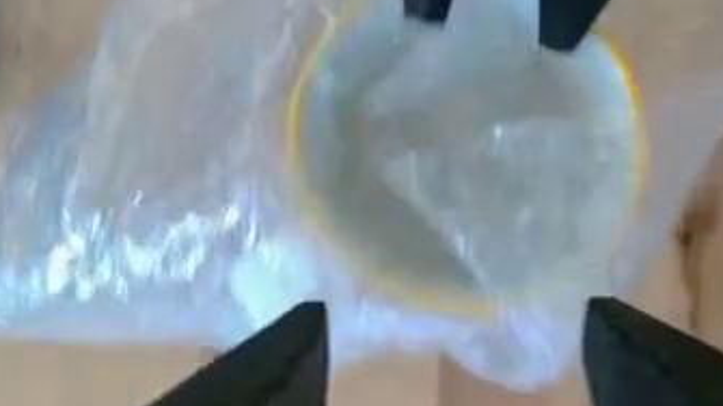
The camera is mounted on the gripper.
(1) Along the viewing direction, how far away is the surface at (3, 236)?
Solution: around 263 mm
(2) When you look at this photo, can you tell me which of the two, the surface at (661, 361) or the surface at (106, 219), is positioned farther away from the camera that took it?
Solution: the surface at (106, 219)
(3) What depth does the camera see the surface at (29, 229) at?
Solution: around 263 mm
